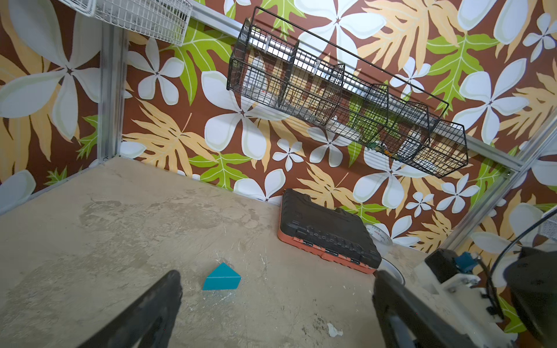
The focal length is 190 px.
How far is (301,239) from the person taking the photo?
47.1 cm

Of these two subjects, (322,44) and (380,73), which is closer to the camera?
(322,44)

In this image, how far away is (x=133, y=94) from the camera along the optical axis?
52.0cm

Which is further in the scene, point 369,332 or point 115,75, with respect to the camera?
point 115,75

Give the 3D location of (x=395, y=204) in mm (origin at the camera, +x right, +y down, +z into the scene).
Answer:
(418, 108, 692)

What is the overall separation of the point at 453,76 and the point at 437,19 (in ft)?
0.480

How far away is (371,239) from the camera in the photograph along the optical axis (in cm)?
54.7

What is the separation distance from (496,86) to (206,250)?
0.857 meters

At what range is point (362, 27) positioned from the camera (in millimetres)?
480

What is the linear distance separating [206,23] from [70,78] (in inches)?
11.81

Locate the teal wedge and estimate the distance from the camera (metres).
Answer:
(222, 278), 0.320 metres

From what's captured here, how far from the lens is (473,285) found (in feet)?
0.697

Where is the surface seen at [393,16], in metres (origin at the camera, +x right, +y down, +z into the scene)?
(0.283, -0.353, 0.474)

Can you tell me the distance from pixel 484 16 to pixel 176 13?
72.4 centimetres

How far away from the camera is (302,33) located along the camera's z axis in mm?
478

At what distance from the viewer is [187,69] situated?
503 mm

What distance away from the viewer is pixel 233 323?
0.295 meters

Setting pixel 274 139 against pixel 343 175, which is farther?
pixel 343 175
